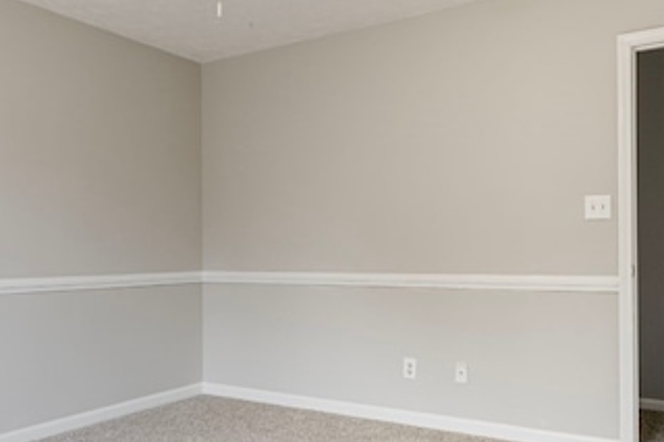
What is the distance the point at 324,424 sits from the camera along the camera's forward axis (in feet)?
12.3

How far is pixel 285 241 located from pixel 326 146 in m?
0.66

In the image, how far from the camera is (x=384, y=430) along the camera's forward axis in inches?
143

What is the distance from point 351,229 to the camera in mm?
4034

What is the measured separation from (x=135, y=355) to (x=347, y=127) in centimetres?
189

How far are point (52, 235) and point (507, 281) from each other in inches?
95.5

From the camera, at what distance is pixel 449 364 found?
367 cm

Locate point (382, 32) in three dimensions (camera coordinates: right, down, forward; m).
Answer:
(0.29, -1.09, 3.93)

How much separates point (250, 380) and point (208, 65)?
216cm

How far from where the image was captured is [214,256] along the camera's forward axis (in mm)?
4540

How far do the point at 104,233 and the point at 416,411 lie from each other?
206 cm

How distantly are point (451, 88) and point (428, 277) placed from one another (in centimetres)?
104

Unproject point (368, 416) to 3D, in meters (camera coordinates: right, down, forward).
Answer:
(0.20, 1.14, 3.89)

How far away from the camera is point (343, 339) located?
13.2 ft

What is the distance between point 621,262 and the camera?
3234mm

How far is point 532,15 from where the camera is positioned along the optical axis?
3484 millimetres

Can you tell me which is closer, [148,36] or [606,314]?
[606,314]

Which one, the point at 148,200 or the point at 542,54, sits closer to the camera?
the point at 542,54

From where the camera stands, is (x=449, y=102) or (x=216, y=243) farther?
(x=216, y=243)

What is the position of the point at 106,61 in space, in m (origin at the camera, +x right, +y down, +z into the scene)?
(-1.33, -0.94, 3.91)

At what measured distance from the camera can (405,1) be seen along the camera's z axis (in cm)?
360
